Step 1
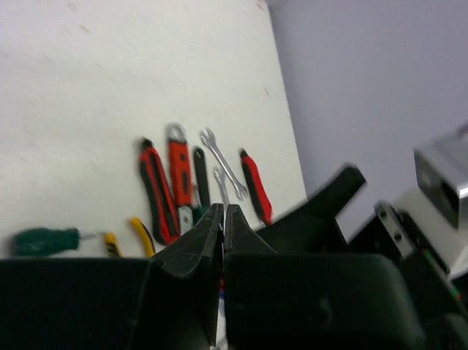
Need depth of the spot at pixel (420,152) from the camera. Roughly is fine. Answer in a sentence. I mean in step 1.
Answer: The spot at pixel (420,152) is at a depth of 16 centimeters.
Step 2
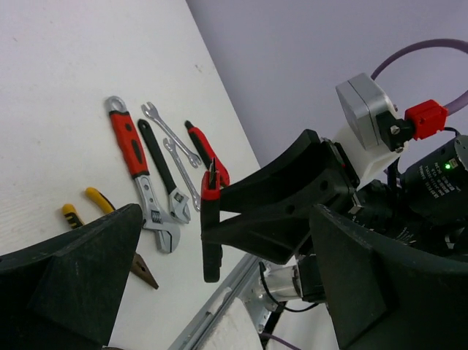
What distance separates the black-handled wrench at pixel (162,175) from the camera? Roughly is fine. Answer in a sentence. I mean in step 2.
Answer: The distance between the lens and the black-handled wrench at pixel (162,175) is 47 centimeters.
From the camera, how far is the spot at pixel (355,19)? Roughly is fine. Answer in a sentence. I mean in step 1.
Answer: The depth of the spot at pixel (355,19) is 69 centimeters.
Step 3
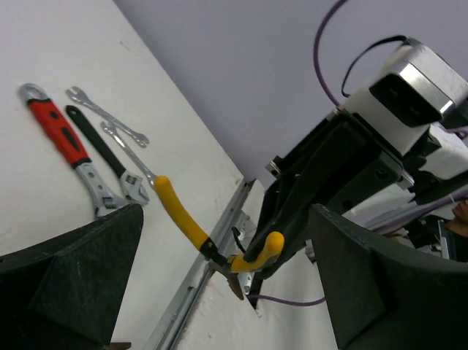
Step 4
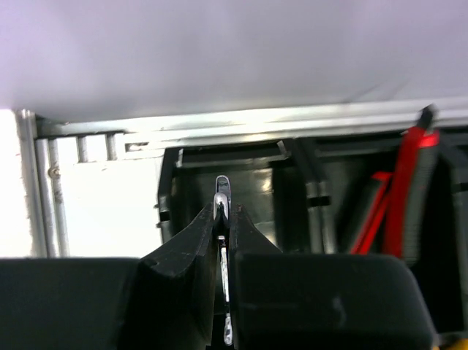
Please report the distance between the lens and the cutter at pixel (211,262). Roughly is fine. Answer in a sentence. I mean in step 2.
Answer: The estimated depth of the cutter at pixel (211,262) from the camera is 25 centimeters.
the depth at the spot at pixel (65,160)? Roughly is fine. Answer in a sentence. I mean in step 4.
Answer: The camera's distance to the spot at pixel (65,160) comes out to 29 centimeters.
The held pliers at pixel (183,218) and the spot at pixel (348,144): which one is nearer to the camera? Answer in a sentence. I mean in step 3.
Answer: Between the held pliers at pixel (183,218) and the spot at pixel (348,144), the one that comes first in depth is the spot at pixel (348,144).
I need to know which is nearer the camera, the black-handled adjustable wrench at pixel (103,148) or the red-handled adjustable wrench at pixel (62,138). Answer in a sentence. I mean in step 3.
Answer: For the black-handled adjustable wrench at pixel (103,148) versus the red-handled adjustable wrench at pixel (62,138), closer to the camera is the red-handled adjustable wrench.
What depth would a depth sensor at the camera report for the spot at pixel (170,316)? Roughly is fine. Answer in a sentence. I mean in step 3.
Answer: The camera's distance to the spot at pixel (170,316) comes out to 39 centimeters.
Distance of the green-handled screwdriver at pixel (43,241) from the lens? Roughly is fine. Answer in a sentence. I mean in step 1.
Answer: The camera sees the green-handled screwdriver at pixel (43,241) at a depth of 27 centimeters.
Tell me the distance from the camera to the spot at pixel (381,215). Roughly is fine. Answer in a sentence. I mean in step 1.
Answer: From where the picture was taken, the spot at pixel (381,215) is about 21 centimeters away.
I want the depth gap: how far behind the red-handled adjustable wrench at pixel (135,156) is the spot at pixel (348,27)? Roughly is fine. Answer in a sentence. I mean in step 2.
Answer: The spot at pixel (348,27) sits deeper in the scene than the red-handled adjustable wrench at pixel (135,156), by 26 centimeters.
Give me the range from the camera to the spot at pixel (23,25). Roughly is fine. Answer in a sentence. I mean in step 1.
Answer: The depth of the spot at pixel (23,25) is 31 centimeters.
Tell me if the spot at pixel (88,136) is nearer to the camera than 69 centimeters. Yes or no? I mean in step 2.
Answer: Yes
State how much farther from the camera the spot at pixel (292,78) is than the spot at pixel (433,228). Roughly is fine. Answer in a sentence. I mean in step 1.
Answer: From the camera, the spot at pixel (292,78) is more distant than the spot at pixel (433,228) by 63 centimeters.
